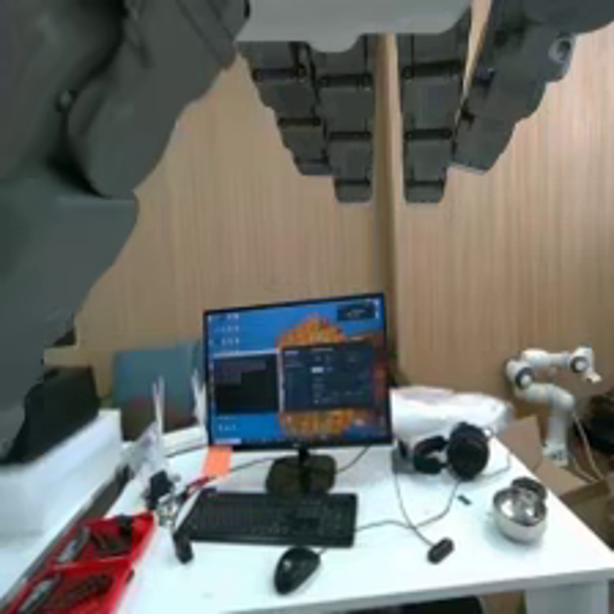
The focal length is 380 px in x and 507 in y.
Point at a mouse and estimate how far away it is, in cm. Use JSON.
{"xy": [297, 568], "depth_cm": 76.1}
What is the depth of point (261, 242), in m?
2.76
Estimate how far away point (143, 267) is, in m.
2.74
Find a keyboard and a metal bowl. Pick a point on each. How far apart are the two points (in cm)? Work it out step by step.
Keyboard: at (269, 519), depth: about 93.1 cm
Metal bowl: at (522, 508), depth: about 82.1 cm
Offset in the image plane: about 57.1 cm
Depth offset = 93.1 - 82.1 = 11.0 cm
Total distance = sqrt(offset in the image plane^2 + depth offset^2) = sqrt(57.1^2 + 11.0^2) = 58.1 cm
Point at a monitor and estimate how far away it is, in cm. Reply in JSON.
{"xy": [294, 371], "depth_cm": 109.5}
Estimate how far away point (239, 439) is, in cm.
111.3
